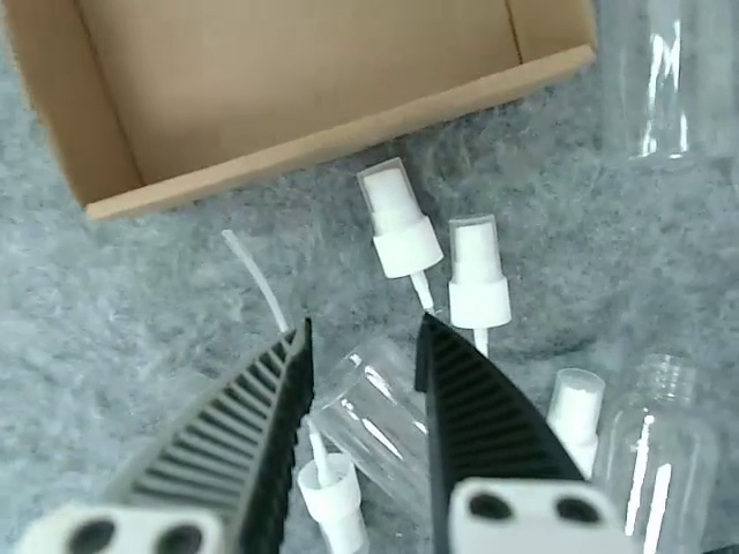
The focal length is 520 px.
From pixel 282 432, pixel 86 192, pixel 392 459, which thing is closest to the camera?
pixel 282 432

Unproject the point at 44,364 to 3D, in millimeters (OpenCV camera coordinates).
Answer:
(-135, 35, 217)

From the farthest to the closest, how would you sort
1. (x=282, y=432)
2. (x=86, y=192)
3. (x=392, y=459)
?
1. (x=392, y=459)
2. (x=86, y=192)
3. (x=282, y=432)

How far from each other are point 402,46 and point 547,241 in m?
0.093

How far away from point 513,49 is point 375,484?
18.0cm

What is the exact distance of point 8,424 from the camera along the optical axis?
22.2 centimetres

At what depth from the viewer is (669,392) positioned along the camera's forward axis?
0.707 feet

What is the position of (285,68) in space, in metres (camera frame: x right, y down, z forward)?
(-0.031, -0.080, 0.196)

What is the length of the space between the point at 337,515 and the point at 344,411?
0.133 feet

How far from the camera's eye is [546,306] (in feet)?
0.686

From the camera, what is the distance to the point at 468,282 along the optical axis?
0.641 ft

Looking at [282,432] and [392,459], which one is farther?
[392,459]

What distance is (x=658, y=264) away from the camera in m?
0.206

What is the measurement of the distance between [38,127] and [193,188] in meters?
0.101

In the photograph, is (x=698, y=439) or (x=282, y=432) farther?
(x=698, y=439)

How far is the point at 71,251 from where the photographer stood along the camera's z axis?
21.0 centimetres

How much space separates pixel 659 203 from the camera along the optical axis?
0.202m

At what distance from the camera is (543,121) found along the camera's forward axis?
0.645 feet

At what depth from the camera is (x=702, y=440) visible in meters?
0.220

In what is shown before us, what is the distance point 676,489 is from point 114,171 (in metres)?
0.257

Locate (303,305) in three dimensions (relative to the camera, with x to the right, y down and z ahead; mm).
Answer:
(-27, 10, 212)

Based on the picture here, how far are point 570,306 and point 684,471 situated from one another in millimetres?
90

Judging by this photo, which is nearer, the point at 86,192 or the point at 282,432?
the point at 282,432
